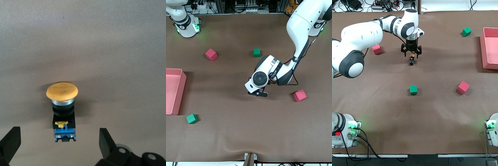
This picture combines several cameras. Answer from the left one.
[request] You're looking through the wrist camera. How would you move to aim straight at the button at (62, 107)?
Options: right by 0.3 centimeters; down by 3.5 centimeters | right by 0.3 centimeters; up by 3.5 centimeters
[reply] right by 0.3 centimeters; up by 3.5 centimeters
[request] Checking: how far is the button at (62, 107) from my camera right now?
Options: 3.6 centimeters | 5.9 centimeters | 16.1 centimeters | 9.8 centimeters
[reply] 16.1 centimeters
